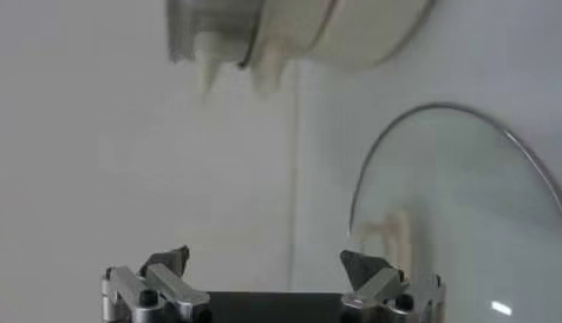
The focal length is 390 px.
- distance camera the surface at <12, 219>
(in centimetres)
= 61.9
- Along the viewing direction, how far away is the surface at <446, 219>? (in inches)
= 12.9
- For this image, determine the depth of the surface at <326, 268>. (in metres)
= 0.583
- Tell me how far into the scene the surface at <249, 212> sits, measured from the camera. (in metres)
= 0.706
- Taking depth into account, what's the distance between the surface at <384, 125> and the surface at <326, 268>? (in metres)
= 0.259
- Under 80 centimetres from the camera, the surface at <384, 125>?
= Yep.
